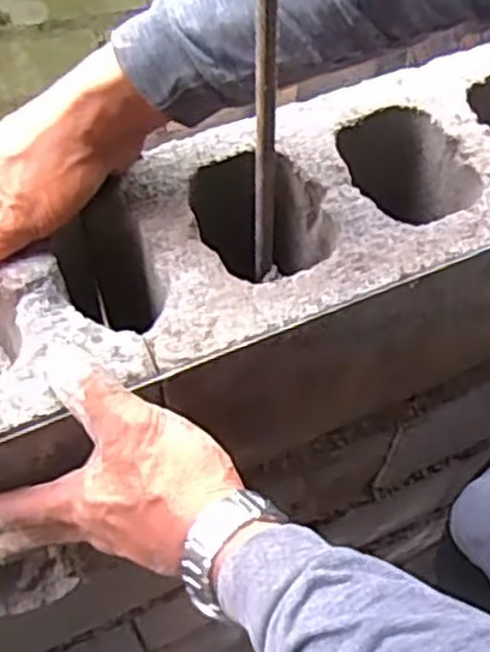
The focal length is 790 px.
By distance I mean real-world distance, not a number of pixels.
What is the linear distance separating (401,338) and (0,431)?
0.263 m

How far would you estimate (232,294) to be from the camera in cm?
44.7

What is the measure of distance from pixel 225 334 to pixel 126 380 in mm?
58

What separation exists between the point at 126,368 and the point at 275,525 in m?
0.116

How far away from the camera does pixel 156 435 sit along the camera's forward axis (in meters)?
0.391

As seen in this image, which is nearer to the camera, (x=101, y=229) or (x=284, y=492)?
(x=101, y=229)

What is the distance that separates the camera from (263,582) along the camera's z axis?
0.341 metres

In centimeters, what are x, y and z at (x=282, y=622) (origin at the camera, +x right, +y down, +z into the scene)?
(1.6, 12.3, 32.9)

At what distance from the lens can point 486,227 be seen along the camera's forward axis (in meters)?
0.477

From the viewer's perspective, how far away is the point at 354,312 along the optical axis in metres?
0.455

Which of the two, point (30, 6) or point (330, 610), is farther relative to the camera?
point (30, 6)

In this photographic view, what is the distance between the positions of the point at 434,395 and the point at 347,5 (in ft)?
1.189

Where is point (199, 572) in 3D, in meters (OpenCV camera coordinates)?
(-0.021, 0.115, 0.372)

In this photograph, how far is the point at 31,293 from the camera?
1.475ft

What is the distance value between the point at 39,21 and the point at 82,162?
6.523 ft

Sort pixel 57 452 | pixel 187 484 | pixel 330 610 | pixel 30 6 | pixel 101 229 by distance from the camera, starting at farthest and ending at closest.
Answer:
pixel 30 6 → pixel 101 229 → pixel 57 452 → pixel 187 484 → pixel 330 610

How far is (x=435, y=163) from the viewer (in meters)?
0.542

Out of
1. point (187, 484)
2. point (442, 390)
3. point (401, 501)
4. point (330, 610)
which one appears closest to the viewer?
point (330, 610)

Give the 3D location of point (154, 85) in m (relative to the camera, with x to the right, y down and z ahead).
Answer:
(-0.046, -0.122, 0.410)

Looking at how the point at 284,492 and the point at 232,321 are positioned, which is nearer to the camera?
the point at 232,321

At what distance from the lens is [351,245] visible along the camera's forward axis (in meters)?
0.467

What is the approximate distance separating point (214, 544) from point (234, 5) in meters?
0.259

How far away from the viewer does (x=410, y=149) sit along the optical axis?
558mm
